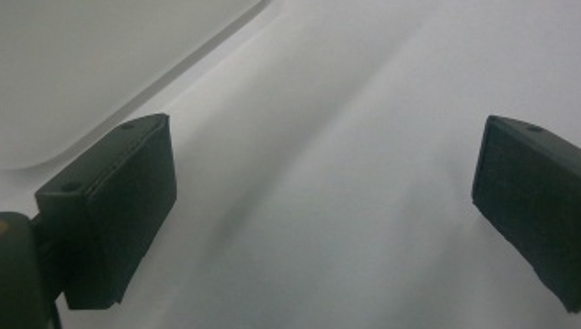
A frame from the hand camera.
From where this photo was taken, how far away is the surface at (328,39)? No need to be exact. 6 inches
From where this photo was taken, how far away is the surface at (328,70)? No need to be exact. 6 inches
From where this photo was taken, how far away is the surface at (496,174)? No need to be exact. 4 inches
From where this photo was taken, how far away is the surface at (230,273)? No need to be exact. 4 inches
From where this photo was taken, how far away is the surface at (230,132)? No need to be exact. 5 inches
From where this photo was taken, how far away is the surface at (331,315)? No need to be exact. 4 inches
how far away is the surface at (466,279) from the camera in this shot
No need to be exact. 4 inches
